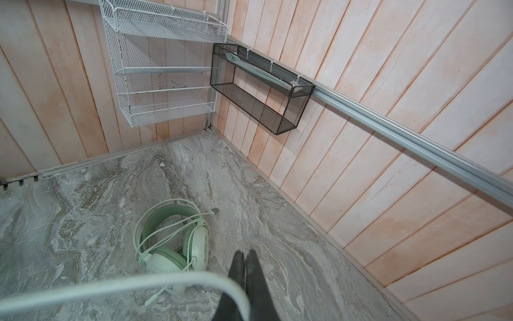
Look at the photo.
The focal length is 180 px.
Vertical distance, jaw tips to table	0.410 metres
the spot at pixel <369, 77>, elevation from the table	0.438 metres
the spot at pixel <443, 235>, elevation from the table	0.216 metres
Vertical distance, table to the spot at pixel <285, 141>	0.162 metres
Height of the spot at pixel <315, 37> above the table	0.475 metres
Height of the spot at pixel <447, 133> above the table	0.401 metres
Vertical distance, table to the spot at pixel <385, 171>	0.267 metres
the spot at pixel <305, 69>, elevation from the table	0.396 metres
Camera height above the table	0.507 metres
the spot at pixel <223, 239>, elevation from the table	0.000 metres
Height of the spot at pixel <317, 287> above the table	0.000 metres
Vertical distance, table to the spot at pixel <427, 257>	0.145 metres
